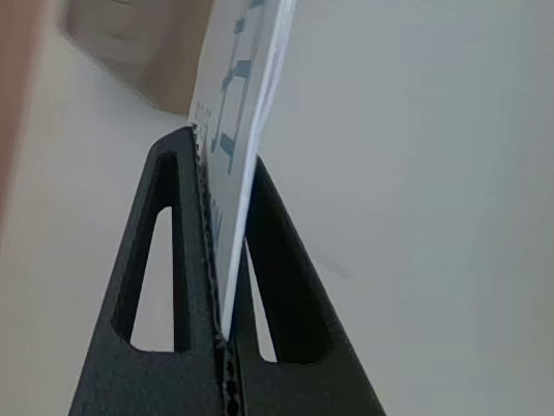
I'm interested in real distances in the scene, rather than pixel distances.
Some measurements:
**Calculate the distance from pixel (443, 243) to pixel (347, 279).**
3.5 centimetres

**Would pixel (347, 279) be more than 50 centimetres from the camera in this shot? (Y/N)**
N

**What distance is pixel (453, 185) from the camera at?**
19.6 centimetres

